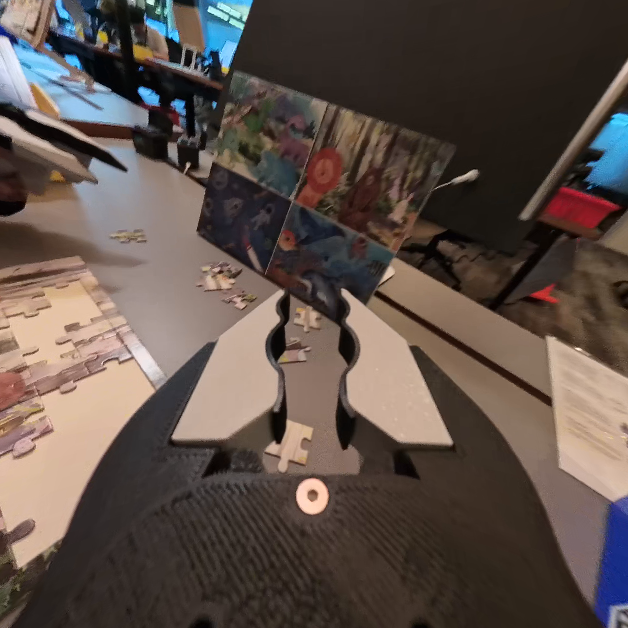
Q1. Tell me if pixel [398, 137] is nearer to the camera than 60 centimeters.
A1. Yep.

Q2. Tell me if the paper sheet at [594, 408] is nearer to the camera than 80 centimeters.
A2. Yep.

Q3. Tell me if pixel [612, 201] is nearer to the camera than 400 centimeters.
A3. Nope.

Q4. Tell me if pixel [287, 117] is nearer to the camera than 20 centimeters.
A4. Nope.

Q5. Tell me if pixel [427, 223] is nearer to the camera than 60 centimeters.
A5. Yep.

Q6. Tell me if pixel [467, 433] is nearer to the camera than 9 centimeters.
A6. Yep.

